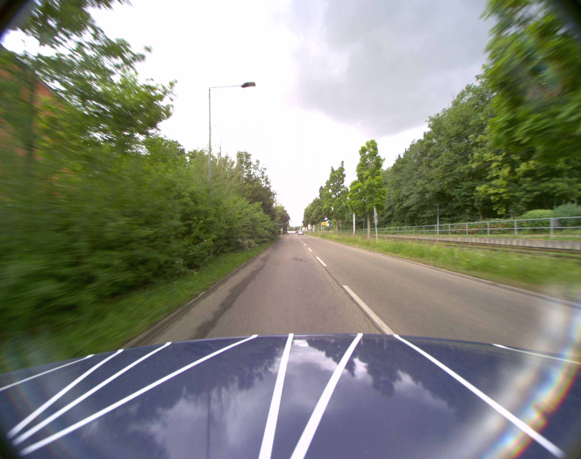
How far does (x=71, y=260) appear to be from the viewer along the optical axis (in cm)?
286

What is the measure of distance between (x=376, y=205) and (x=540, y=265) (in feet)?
34.7

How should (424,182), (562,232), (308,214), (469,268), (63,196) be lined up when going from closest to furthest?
(63,196) < (469,268) < (562,232) < (424,182) < (308,214)

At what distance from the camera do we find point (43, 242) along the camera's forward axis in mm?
2732

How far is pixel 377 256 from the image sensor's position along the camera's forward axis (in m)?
11.7

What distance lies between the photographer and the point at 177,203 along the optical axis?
23.5 feet

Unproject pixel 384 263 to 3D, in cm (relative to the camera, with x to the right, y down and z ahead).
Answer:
(435, 147, 951)

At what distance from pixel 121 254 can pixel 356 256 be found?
1078cm

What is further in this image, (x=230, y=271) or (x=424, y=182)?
(x=424, y=182)

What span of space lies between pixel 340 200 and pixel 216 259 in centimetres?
2181

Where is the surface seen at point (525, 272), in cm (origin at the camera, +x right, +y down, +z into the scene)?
(596, 104, 520)

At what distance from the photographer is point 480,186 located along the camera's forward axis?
2038cm

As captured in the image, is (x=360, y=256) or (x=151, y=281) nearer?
(x=151, y=281)

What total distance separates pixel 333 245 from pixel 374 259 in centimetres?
971

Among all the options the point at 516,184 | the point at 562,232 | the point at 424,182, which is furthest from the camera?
the point at 424,182

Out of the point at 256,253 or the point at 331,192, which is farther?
the point at 331,192

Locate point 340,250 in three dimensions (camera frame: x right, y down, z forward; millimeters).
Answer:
(3725, 1437, 15453)

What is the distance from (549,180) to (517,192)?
3.58 meters

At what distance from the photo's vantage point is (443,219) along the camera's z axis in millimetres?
28194

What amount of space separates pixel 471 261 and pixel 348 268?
158 inches

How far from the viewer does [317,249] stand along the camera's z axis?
56.5 feet

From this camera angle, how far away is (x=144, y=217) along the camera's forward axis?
14.1 ft

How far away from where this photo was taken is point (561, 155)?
16.0ft
